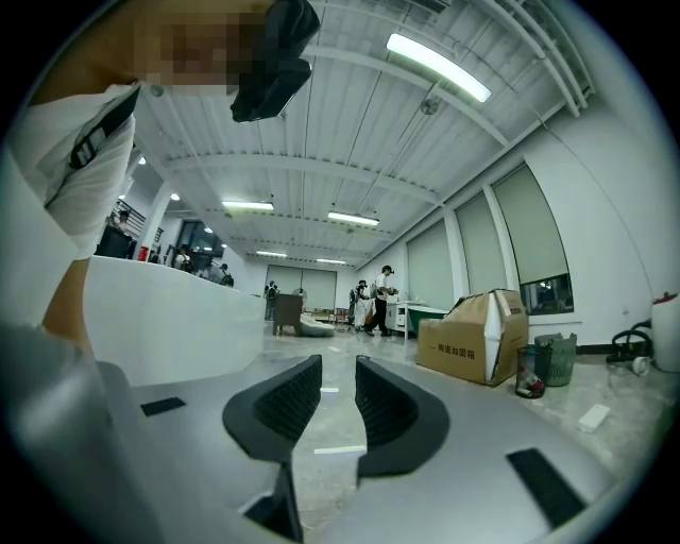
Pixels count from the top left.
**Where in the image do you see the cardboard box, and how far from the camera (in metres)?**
(x=473, y=335), 0.89 m

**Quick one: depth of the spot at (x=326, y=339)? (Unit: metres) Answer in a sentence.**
I'd estimate 2.79 m.

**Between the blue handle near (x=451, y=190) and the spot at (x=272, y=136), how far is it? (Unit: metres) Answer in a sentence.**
I don't see a blue handle.

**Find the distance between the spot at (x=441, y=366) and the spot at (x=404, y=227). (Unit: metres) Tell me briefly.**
Somewhere around 3.76 m.

